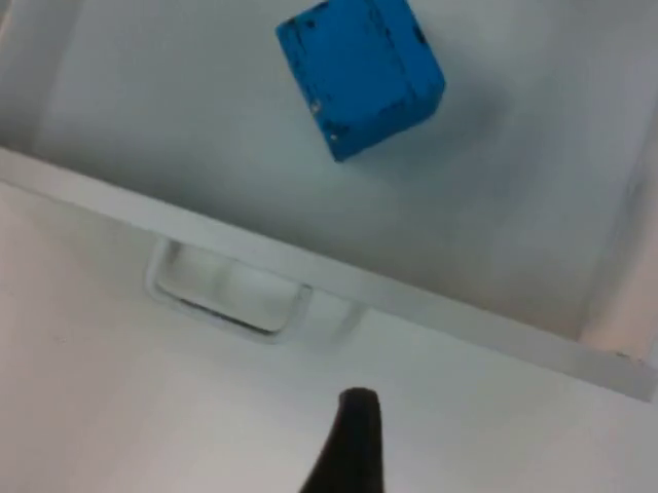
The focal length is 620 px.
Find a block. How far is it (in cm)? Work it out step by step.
Location: (360, 75)
Edge pixels: (303, 95), (424, 35)
Apparent span = sqrt((424 - 303)**2 + (95 - 35)**2) = 135 px
Real span ~ 5.0 cm
Depth = focal length * real span / apparent span = 620 * 5.0 / 135 = 23.0 cm
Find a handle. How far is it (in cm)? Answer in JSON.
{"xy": [218, 315], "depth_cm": 27.7}
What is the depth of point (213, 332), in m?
0.279
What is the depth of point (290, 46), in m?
0.239
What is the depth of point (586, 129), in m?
0.292
